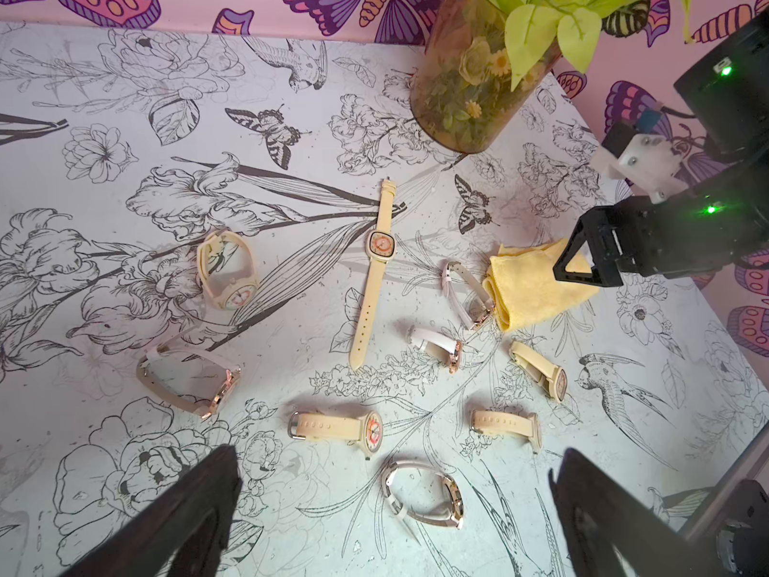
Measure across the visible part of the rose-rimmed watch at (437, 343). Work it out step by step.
Real span ≈ 5.7 cm
Edges: (415, 327), (463, 363)
Span in pixels = sqrt((463 - 415)^2 + (363 - 327)^2) = 60 px
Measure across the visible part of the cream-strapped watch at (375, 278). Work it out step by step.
Real span ≈ 20.9 cm
Edges: (363, 364), (389, 180)
Span in pixels = sqrt((389 - 363)^2 + (364 - 180)^2) = 186 px
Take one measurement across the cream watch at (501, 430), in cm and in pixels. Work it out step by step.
Real span ≈ 6.7 cm
Edges: (471, 429), (541, 433)
Span in pixels = sqrt((541 - 471)^2 + (433 - 429)^2) = 70 px
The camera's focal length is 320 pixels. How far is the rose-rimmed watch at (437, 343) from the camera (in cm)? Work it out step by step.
Distance from the camera = focal length * real span / span in pixels = 320 * 5.7 / 60 = 30.4 cm
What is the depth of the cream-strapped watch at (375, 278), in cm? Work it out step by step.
Distance from the camera = focal length * real span / span in pixels = 320 * 20.9 / 186 = 36.0 cm
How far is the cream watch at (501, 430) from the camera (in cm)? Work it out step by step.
Distance from the camera = focal length * real span / span in pixels = 320 * 6.7 / 70 = 30.6 cm
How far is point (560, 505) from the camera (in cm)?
9.4
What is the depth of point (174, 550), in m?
0.07
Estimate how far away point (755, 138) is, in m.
0.21
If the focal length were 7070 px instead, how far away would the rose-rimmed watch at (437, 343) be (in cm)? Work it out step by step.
Distance from the camera = focal length * real span / span in pixels = 7070 * 5.7 / 60 = 671.6 cm
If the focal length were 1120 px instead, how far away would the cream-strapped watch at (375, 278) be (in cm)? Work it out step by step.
Distance from the camera = focal length * real span / span in pixels = 1120 * 20.9 / 186 = 125.8 cm
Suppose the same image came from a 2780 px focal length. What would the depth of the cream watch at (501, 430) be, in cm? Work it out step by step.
Distance from the camera = focal length * real span / span in pixels = 2780 * 6.7 / 70 = 266.1 cm
